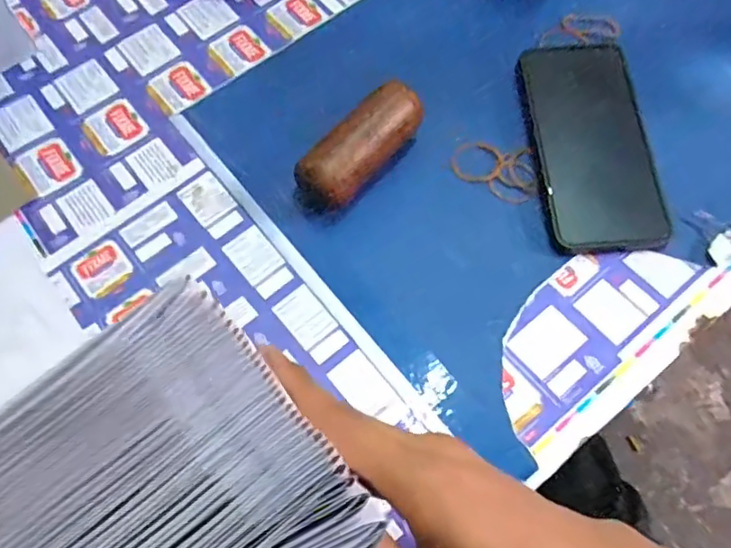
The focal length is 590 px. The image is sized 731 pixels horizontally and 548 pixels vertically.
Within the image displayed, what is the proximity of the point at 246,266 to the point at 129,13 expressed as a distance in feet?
0.86

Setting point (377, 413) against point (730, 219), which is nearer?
point (377, 413)

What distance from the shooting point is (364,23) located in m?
0.49

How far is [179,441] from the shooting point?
0.546ft

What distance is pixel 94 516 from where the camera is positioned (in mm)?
160

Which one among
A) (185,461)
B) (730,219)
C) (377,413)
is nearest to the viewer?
(185,461)

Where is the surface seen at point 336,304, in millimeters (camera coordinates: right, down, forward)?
(-19, 20, 392)

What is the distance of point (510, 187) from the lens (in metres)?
0.42

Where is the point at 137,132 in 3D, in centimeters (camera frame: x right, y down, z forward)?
(-17.5, -10.9, 44.5)

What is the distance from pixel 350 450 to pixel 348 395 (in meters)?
0.14

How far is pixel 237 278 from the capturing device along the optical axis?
1.302 ft

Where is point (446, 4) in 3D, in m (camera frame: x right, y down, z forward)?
(0.067, -0.224, 0.496)

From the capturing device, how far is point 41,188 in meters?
0.42

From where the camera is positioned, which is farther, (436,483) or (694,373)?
(694,373)

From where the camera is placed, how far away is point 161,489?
16.3cm

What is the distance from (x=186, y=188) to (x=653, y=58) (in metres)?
0.36

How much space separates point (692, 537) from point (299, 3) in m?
1.12

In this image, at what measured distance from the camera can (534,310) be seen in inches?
15.34

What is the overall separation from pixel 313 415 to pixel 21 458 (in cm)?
10.2

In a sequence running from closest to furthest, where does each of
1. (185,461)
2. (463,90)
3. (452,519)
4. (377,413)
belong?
(185,461) → (452,519) → (377,413) → (463,90)

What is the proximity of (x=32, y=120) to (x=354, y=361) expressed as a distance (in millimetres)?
315

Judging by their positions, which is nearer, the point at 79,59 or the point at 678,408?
the point at 79,59

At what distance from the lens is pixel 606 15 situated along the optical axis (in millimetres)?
485
